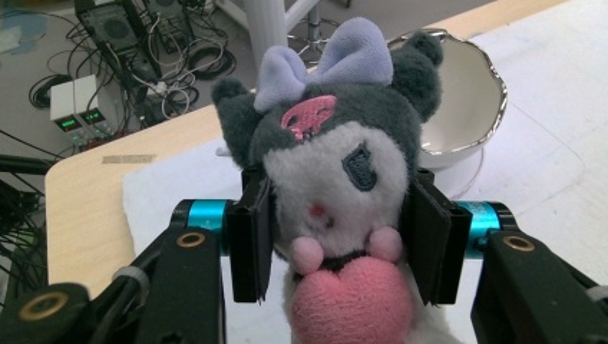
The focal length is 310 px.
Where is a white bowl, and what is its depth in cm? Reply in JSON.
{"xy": [461, 126], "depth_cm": 32.1}
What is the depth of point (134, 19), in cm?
120.6
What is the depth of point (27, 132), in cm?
132.0
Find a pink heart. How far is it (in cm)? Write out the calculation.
Location: (352, 307)
Endpoints: (293, 300), (410, 300)
Apparent size = 410 - 293 = 117 px
Real size ~ 2.9 cm
Depth = focal length * real size / apparent size = 310 * 2.9 / 117 = 7.7 cm
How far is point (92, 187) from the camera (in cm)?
36.6
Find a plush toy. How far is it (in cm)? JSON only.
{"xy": [326, 125], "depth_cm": 8.2}
